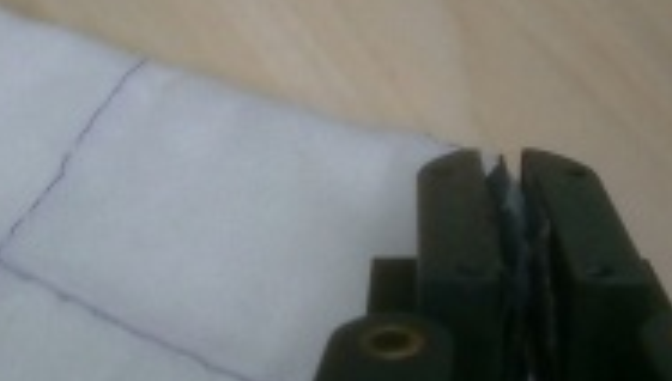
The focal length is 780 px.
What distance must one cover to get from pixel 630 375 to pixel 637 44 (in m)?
0.098

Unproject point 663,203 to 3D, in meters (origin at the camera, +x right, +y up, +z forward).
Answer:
(0.060, -0.002, 0.138)

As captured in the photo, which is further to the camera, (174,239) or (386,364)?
(174,239)

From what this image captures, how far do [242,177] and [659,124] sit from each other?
79 millimetres

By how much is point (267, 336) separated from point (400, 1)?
0.231 ft

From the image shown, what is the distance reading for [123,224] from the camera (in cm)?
14.2

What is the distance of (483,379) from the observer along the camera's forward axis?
0.076 meters

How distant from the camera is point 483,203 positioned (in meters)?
0.089

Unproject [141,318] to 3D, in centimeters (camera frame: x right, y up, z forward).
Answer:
(-3.2, -2.1, 13.6)

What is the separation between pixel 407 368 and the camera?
0.066 metres

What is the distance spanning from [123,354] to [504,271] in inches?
3.00

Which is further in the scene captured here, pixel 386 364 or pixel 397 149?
pixel 397 149

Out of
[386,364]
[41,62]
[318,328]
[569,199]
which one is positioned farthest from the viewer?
[41,62]

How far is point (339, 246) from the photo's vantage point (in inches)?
5.46

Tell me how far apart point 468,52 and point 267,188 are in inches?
1.86

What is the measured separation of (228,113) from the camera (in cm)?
14.9

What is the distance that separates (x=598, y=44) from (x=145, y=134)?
8.9 centimetres

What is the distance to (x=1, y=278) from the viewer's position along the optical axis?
5.51 inches

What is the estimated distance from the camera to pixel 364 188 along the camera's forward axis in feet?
0.466

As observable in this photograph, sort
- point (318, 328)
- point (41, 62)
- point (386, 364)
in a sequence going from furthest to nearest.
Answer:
point (41, 62), point (318, 328), point (386, 364)

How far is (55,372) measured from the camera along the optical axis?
13.4 centimetres

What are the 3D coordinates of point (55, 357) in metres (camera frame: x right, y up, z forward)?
(-0.045, -0.027, 0.135)

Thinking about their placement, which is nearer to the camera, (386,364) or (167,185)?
(386,364)
